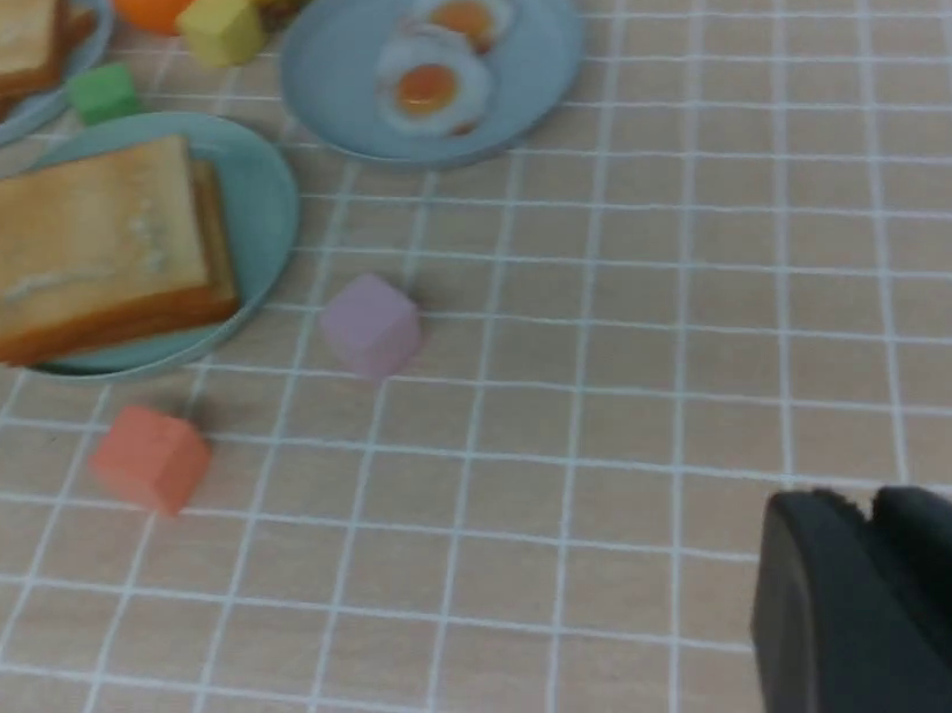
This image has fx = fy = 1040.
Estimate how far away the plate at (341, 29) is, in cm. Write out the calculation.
Physical size ≈ 18.4 cm
Edge pixels: (281, 59), (581, 59)
Apparent size = 581 - 281 = 300 px
Distance = focal length · physical size / apparent size = 1040 · 18.4 / 300 = 63.8 cm
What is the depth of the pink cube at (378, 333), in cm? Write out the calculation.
Physical size ≈ 4.8 cm
Edge pixels: (338, 293), (406, 361)
Apparent size = √((406 - 338)² + (361 - 293)²) = 96 px
Distance = focal length · physical size / apparent size = 1040 · 4.8 / 96 = 52.0 cm
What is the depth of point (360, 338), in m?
0.50
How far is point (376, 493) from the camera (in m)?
0.48
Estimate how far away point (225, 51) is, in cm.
65.8
